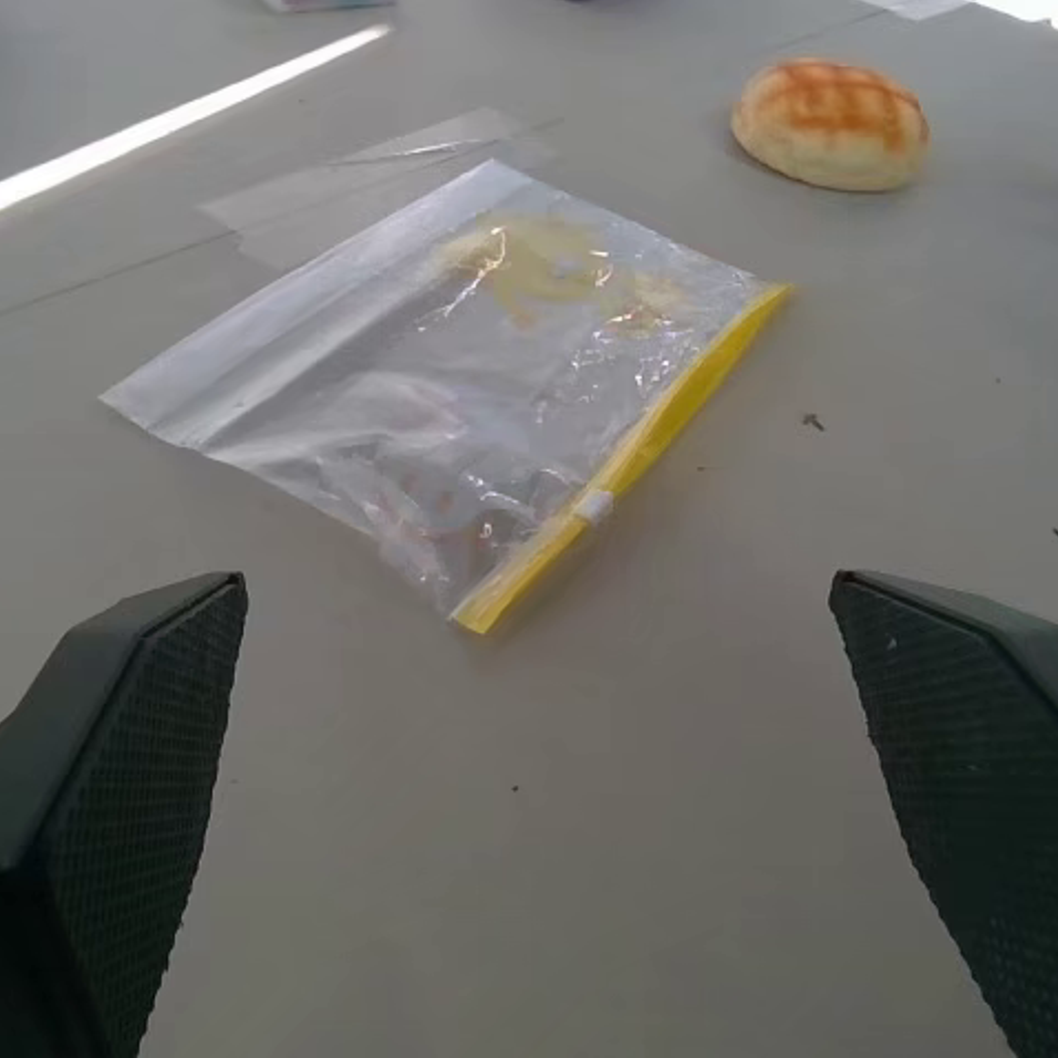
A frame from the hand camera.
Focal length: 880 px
Would the yellow strip lead if the soft bun and the yellow strip got reeled in toward the camera together?

yes

In a horizontally flipped copy of this photo, which side of the soft bun would the yellow strip be on: right or left?

right

Scanning the image left to right, which of the soft bun or the yellow strip would the arm reach last?

the soft bun

Flicking between left and right images of a stereo camera here, which would appear to jump more: the yellow strip or the soft bun?

the yellow strip

